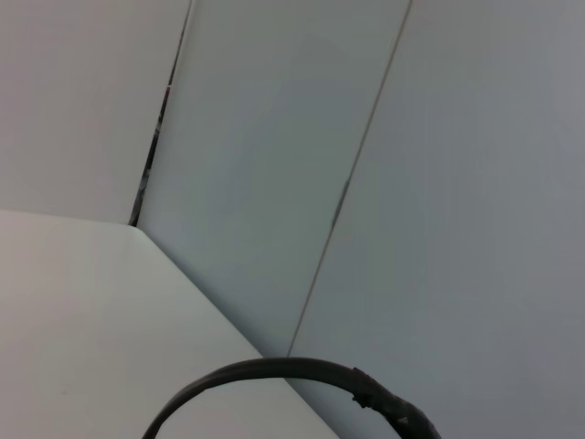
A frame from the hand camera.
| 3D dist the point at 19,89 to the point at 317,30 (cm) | 37.7 |
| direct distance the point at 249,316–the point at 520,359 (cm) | 32.0 |
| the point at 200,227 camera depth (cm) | 71.7 |
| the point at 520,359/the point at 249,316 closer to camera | point at 520,359 |
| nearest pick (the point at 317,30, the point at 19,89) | point at 317,30 |
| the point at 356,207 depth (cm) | 51.5 |
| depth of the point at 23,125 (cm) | 70.0 |
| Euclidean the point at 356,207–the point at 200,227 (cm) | 27.2 |
